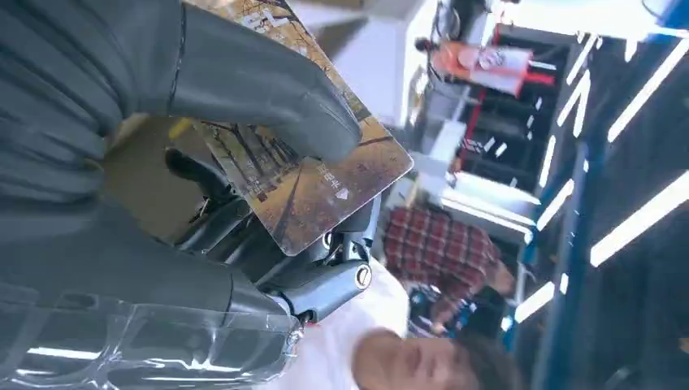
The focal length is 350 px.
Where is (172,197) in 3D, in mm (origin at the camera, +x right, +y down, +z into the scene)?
(-146, 0, 297)

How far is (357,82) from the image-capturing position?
0.60 meters

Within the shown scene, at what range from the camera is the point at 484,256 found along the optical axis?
204.6 cm

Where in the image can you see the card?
(325, 191)

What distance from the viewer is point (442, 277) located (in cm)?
213.5

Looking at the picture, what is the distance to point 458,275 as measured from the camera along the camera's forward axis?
81.88 inches

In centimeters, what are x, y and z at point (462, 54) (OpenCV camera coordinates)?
(21.4, -26.0, 63.5)

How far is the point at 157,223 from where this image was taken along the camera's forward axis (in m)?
0.28

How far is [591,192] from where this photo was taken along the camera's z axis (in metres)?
3.71

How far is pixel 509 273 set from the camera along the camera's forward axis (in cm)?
205.4

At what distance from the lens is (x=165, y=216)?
0.28 m
